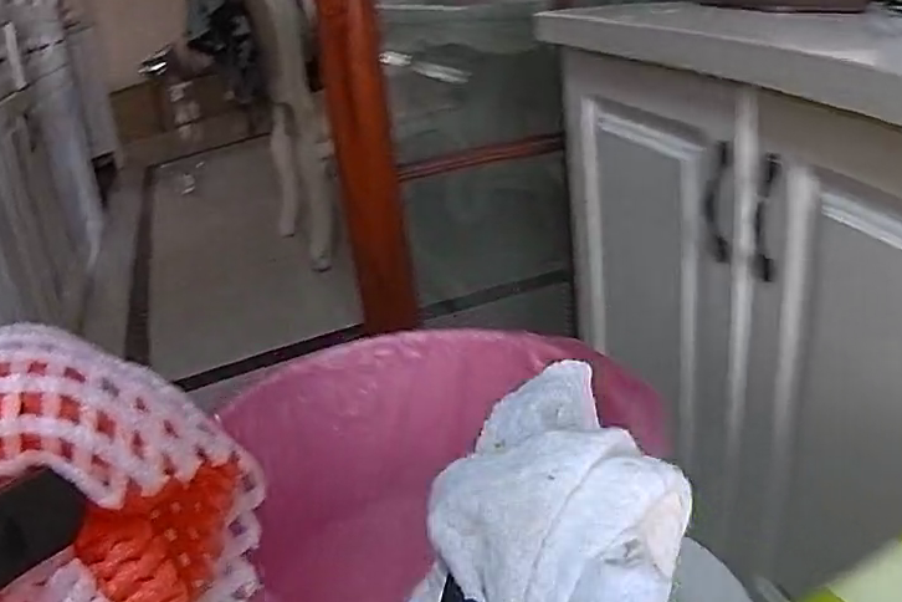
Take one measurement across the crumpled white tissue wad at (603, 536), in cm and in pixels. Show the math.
Physical span ≈ 4.1 cm
Endpoints: (452, 580), (691, 511)
Apparent span = sqrt((691 - 452)^2 + (580 - 511)^2) = 249 px
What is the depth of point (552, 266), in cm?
133.1
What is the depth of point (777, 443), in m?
0.798
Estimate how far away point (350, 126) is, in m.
0.990
